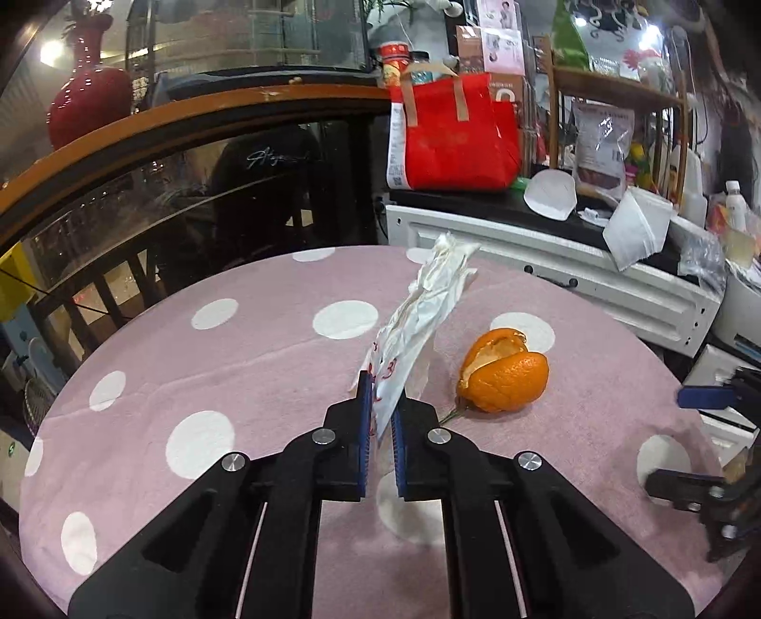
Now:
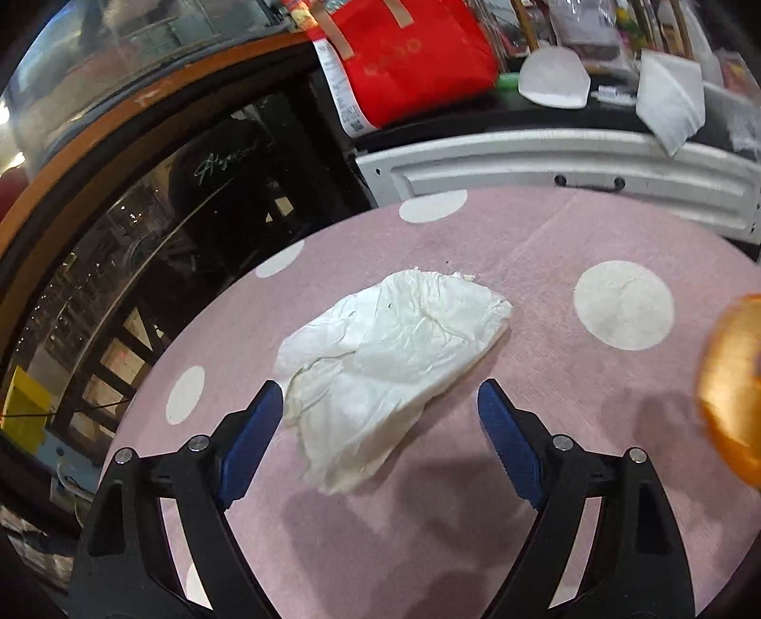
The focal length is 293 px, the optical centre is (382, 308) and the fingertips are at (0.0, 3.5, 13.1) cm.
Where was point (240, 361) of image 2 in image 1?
[270, 305]
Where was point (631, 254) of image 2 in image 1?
[540, 313]
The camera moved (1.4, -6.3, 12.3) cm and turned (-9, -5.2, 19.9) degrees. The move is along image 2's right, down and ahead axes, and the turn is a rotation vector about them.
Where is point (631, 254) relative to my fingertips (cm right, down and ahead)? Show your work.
Same point in image 1: (540, 313)
Lens distortion: too large to triangulate
Depth by eye ≈ 14.0 cm
Right of the camera ≈ 16.7 cm
Down from the camera ≈ -3.6 cm
From the fingertips = (right, down, depth) - fingertips = (16.7, -3.6, 14.0) - (0.0, 3.5, 13.1) = (16.7, -7.1, 0.9) cm
If I closed now, would that point be between the fingertips? no
